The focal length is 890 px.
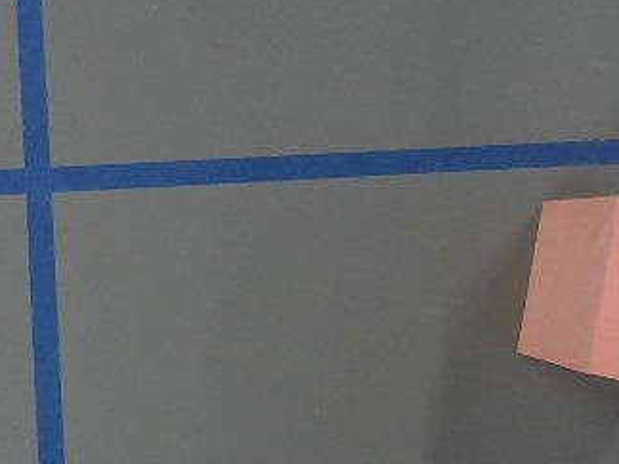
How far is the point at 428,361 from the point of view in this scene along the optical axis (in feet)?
1.196

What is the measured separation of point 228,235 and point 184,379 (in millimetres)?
59

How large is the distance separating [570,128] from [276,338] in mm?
148

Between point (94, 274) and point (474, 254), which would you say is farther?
point (474, 254)

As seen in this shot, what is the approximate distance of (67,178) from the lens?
1.108ft

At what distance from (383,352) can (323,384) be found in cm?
2.7

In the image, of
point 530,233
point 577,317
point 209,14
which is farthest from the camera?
point 530,233

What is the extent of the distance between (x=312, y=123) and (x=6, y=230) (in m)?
0.128

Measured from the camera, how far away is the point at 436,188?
14.37 inches

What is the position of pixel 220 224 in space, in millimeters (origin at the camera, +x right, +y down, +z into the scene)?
(-35, -3, 349)

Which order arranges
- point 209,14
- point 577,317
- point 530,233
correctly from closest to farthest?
1. point 577,317
2. point 209,14
3. point 530,233

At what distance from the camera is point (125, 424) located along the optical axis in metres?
0.342

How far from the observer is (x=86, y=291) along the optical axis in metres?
0.339

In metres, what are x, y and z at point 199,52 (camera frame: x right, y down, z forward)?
(-0.043, -0.071, 0.347)

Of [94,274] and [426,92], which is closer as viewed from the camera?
[94,274]

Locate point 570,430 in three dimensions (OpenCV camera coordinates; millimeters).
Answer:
(104, 80, 375)

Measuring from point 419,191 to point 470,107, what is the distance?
4.0 centimetres

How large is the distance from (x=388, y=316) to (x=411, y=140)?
0.071m

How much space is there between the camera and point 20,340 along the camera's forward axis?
1.097ft

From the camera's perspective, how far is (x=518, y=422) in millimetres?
371

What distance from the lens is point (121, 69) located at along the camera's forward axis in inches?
13.44

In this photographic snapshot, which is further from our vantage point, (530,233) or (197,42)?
(530,233)

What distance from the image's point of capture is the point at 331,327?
1.172 ft
